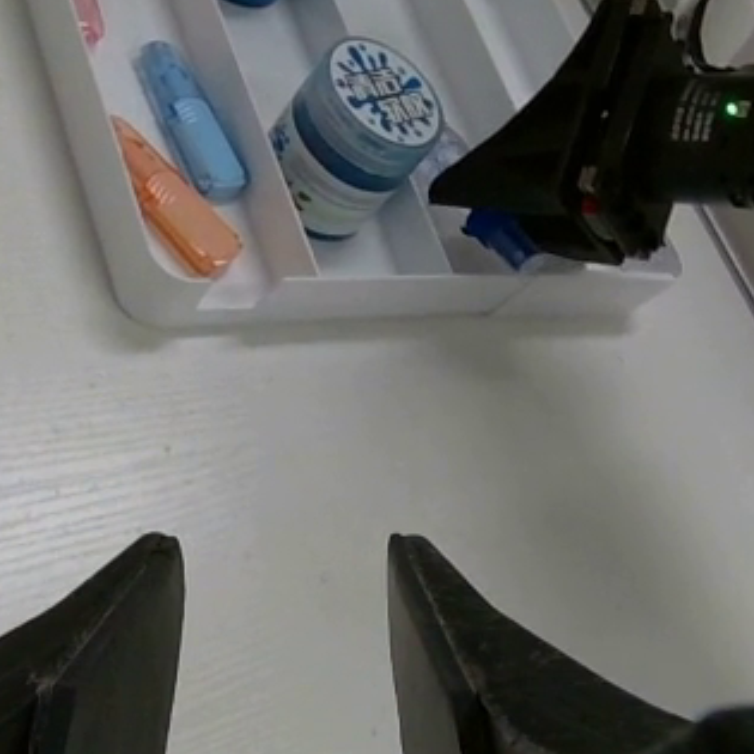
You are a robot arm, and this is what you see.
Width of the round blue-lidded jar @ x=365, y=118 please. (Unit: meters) 0.083 m.
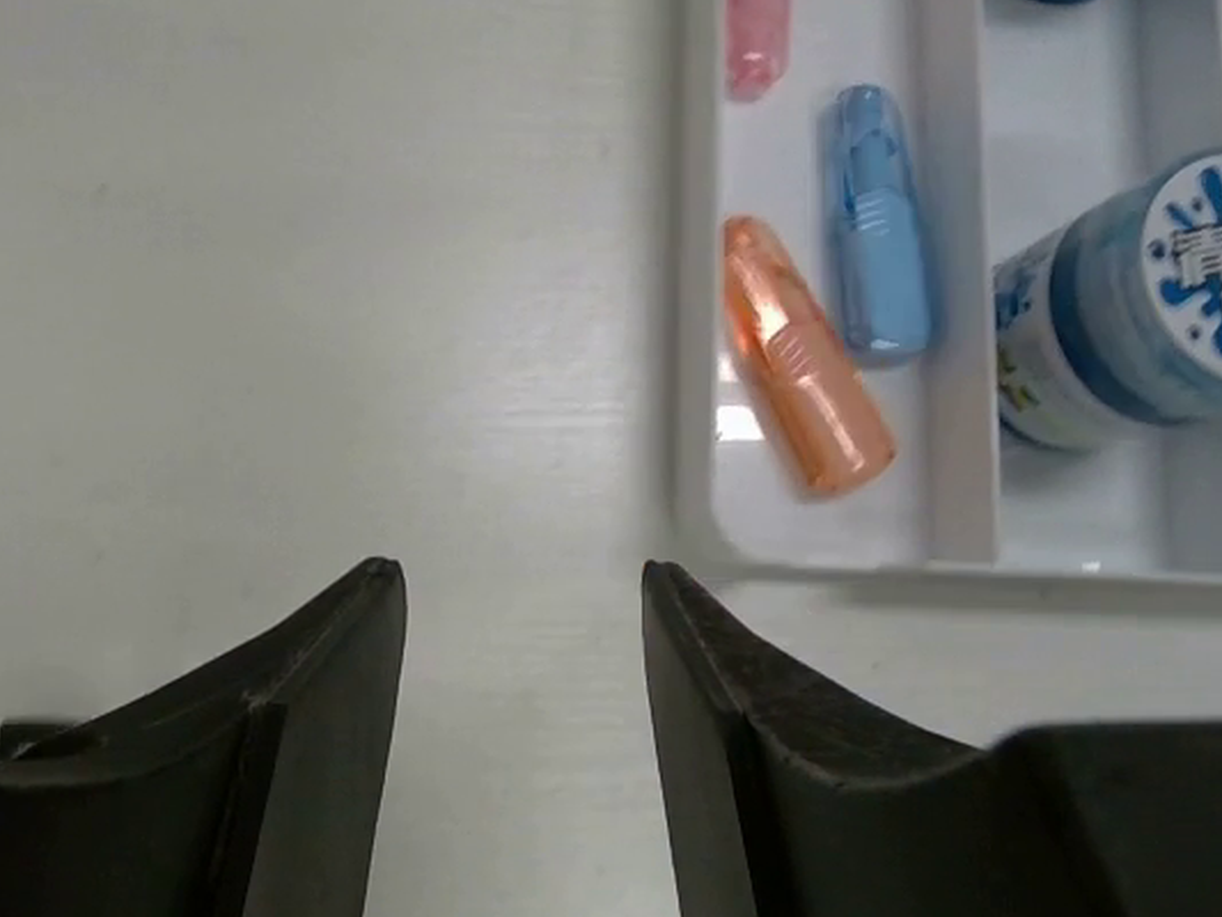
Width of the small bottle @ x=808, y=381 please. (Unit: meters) 0.028 m.
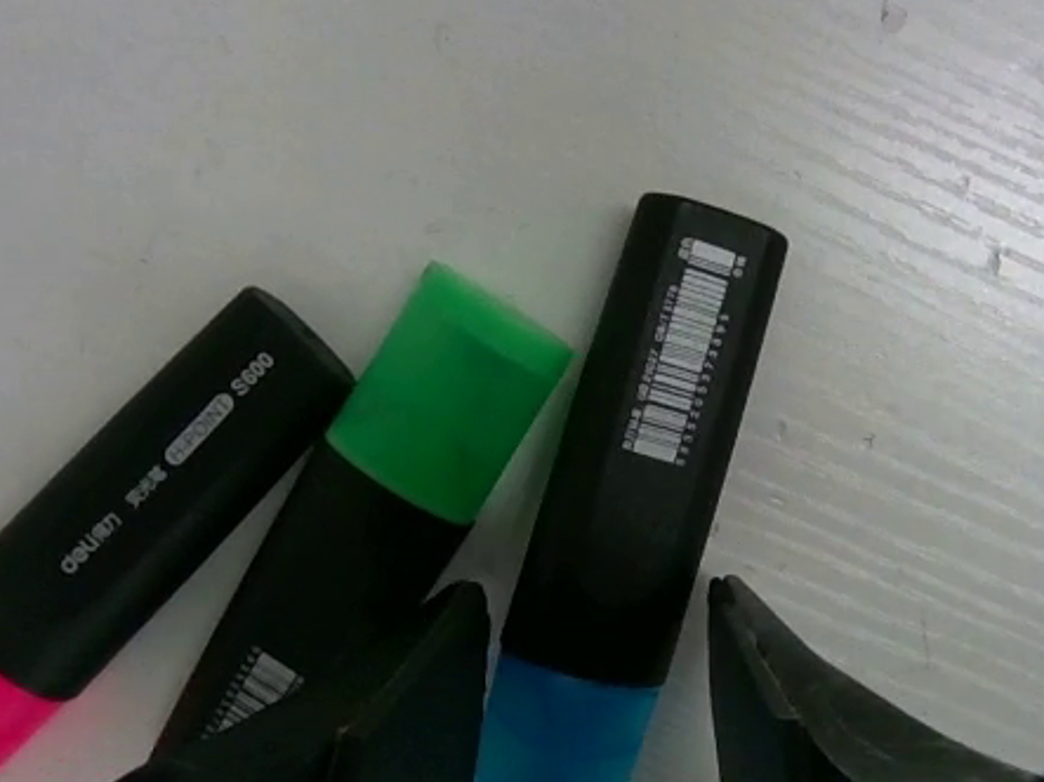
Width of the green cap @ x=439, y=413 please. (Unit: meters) 0.025 m.
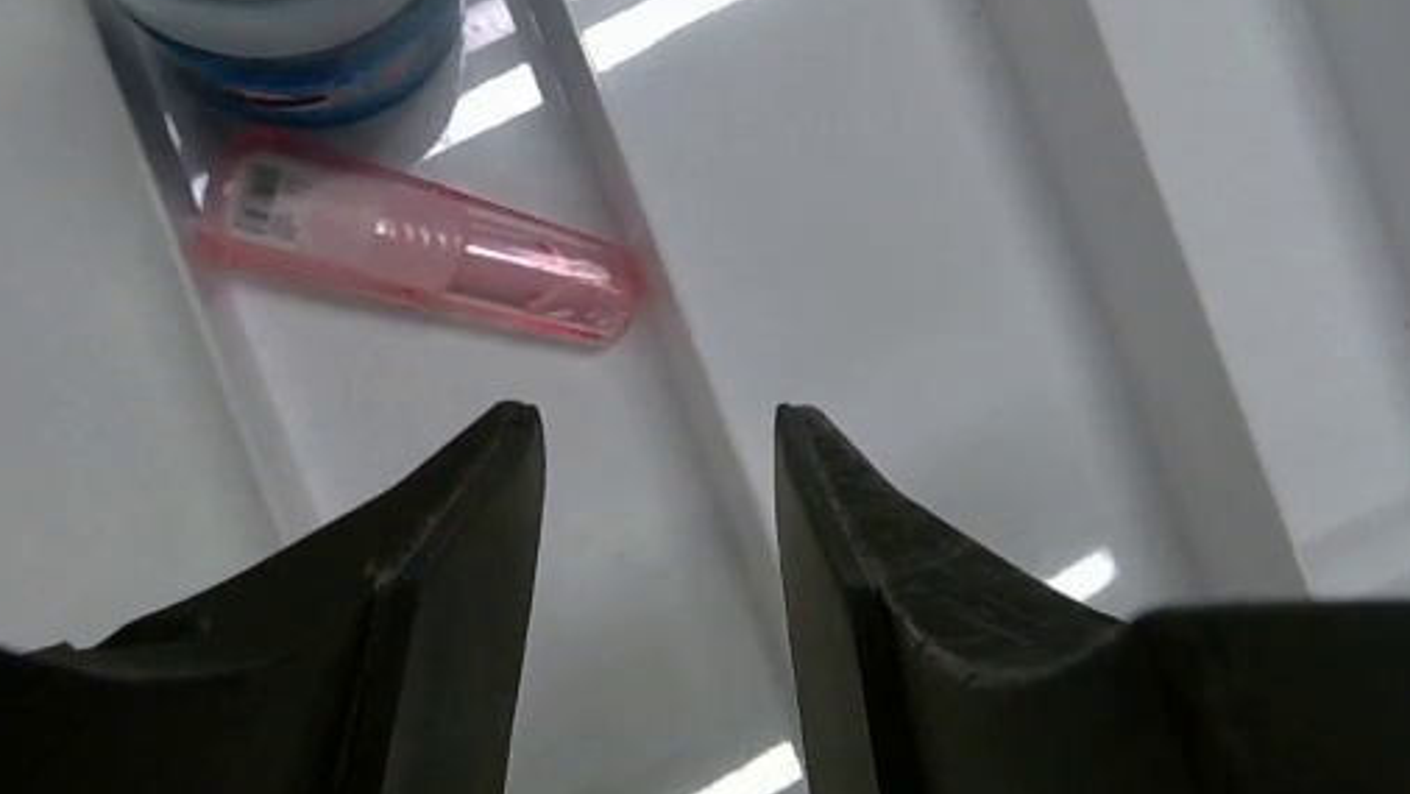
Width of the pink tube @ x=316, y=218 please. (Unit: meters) 0.025 m.
